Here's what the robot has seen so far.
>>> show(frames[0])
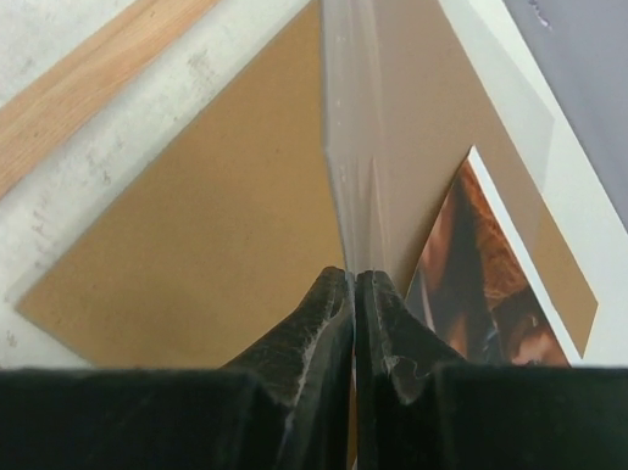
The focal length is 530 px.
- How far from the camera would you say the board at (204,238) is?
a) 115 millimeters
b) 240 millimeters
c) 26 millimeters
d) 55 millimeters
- b) 240 millimeters
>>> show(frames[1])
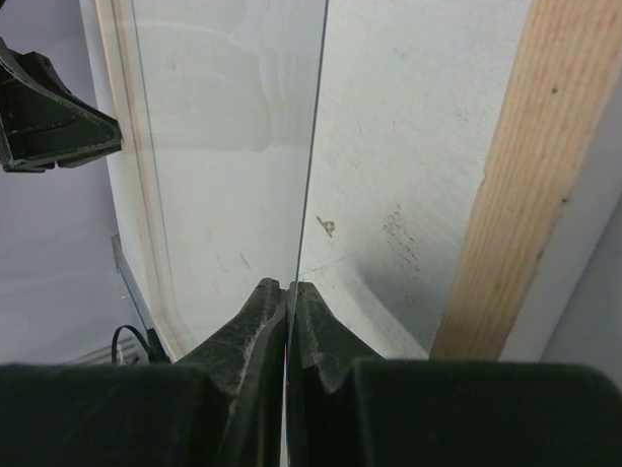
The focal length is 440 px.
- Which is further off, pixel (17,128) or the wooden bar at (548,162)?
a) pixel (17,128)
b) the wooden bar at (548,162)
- a) pixel (17,128)
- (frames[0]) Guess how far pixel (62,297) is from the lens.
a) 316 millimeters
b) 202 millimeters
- b) 202 millimeters
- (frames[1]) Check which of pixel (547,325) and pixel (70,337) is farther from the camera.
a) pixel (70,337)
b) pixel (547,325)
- a) pixel (70,337)
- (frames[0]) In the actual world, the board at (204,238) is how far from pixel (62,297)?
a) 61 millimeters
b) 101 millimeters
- a) 61 millimeters
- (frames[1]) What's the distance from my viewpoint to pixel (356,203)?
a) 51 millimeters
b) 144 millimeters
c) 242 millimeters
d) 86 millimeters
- b) 144 millimeters
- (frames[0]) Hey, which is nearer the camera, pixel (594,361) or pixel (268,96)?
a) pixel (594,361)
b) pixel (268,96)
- b) pixel (268,96)
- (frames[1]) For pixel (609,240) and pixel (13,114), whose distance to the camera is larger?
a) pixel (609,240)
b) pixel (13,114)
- b) pixel (13,114)
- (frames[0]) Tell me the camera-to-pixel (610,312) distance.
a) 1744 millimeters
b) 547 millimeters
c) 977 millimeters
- b) 547 millimeters
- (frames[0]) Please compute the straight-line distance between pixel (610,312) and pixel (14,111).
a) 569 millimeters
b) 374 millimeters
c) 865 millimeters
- a) 569 millimeters
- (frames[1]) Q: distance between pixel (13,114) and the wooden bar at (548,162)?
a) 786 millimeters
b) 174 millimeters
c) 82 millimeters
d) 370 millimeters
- d) 370 millimeters
